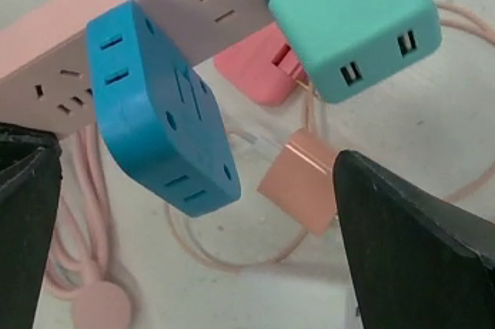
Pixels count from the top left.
To make the pink disc bump the white adapter by a sideways shove, should the shove go leftward or rightward, as the camera sees it?
A. rightward B. leftward

A. rightward

To narrow the gap between the teal plug and the pink disc by nudging only the pink disc, which side of the pink disc do you touch, right or left, in the camera's view?
A. left B. right

A. left

Would the blue socket block near column 159, row 117 mostly fit inside a crop of the image's left half?
A. yes B. no

A. yes

If you rotated this photo by 180 degrees, would the white adapter be the lower of the two, compared with the blue socket block near column 159, row 117?
A. yes B. no

B. no

If you moved straight from the lens to each object at the same pace, which trip, to the pink disc or the teal plug, would be slower?
A. the pink disc B. the teal plug

A. the pink disc

Pulled directly away from the camera, would the pink disc lead the way ahead of the teal plug?
A. no B. yes

B. yes

